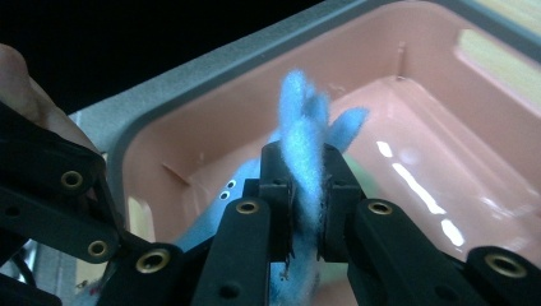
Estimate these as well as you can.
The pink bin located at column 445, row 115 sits 23cm from the camera.
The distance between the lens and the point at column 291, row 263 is 9cm.
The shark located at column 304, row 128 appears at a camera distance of 9cm.
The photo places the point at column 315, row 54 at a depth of 22cm.
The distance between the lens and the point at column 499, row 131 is 20cm.
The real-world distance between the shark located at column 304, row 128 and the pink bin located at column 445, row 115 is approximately 20cm.
